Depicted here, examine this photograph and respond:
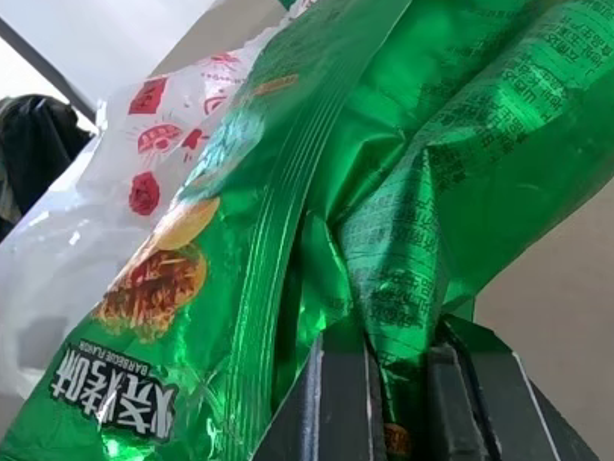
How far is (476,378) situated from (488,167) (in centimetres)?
3.8

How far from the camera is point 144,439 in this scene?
110 mm

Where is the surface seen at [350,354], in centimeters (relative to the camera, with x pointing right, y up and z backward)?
(0.6, -1.6, -7.9)

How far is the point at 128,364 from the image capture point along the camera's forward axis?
0.119 metres

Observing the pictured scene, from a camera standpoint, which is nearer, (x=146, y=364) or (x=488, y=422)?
(x=488, y=422)

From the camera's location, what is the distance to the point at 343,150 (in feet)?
0.362

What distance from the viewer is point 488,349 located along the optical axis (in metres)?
0.079

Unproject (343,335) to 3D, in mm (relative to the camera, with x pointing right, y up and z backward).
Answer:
(5, -15, -85)

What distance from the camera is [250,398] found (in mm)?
101

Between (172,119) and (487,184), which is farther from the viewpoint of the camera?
(172,119)

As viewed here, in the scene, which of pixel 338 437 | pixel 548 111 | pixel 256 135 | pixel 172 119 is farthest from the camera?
pixel 172 119

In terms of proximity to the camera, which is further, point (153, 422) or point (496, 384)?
point (153, 422)

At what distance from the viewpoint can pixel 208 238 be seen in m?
0.119

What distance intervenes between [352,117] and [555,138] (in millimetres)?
37

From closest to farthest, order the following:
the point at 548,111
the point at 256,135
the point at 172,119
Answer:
1. the point at 548,111
2. the point at 256,135
3. the point at 172,119

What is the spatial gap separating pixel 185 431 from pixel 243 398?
0.014 meters

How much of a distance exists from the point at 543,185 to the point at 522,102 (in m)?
0.014

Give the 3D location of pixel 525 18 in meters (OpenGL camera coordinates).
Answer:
(0.041, 0.040, -0.112)

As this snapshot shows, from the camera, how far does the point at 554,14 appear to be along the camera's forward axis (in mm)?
104

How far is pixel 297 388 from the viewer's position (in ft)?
0.244

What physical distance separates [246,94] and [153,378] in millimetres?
78

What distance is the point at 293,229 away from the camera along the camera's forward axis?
0.106 metres

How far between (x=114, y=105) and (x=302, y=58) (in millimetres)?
302
